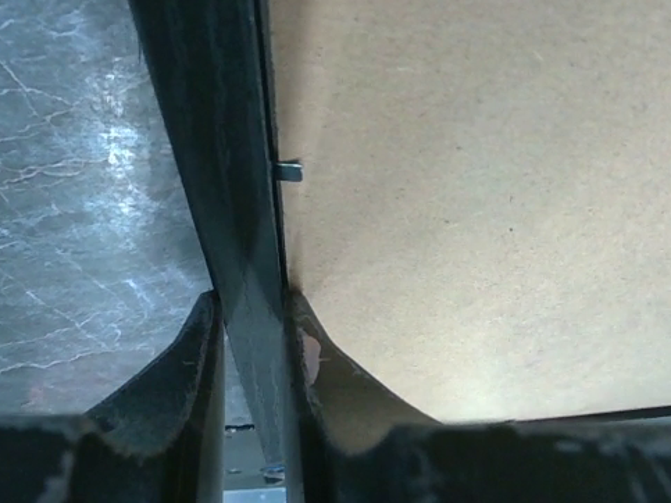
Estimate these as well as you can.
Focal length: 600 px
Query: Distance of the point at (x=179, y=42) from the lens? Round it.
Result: About 0.08 metres from the camera.
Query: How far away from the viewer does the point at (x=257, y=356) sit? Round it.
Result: Approximately 0.17 metres.
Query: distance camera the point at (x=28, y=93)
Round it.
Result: The depth is 0.09 metres.
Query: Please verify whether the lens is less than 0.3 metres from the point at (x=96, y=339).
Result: Yes
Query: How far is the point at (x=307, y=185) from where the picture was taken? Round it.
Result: 0.12 metres from the camera.
